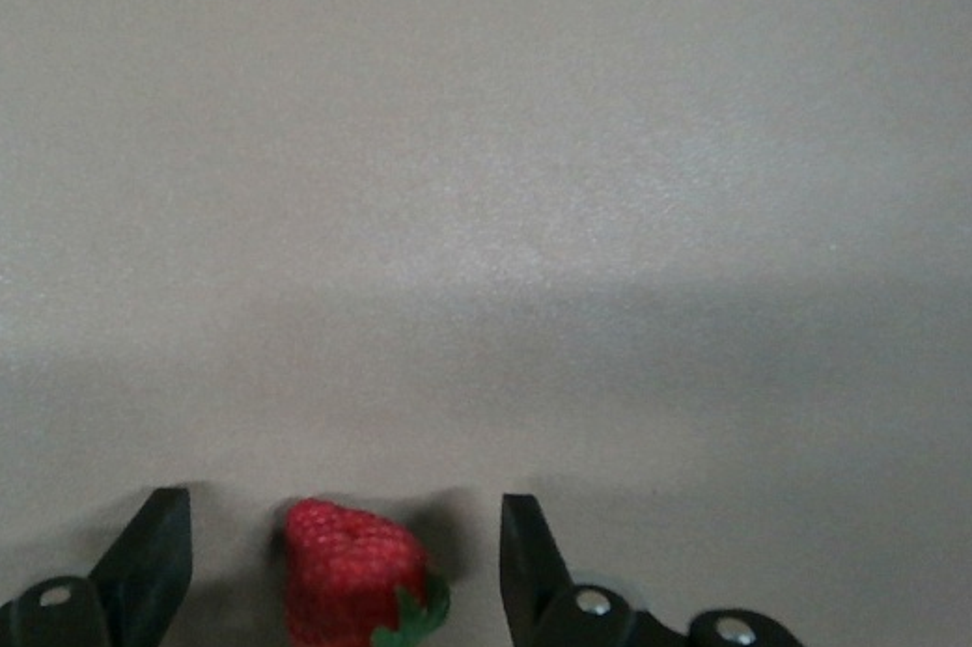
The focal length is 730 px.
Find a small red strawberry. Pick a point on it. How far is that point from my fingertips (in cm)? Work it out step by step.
Where the fingertips would meet: pixel (344, 549), depth ≈ 16.4 cm
Small red strawberry: pixel (361, 593), depth ≈ 13.1 cm
Forward = object depth - fingertip depth = 13.1 - 16.4 = -3.3 cm
Right of the fingertips ≈ 0.5 cm
Down from the fingertips ≈ -0.5 cm
Straight-line distance = sqrt(forward^2 + right^2 + down^2) = sqrt((-3.3)^2 + 0.5^2 + (-0.5)^2) = 3.4 cm
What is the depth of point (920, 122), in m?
0.196
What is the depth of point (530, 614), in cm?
12.1
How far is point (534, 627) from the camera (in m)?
0.119
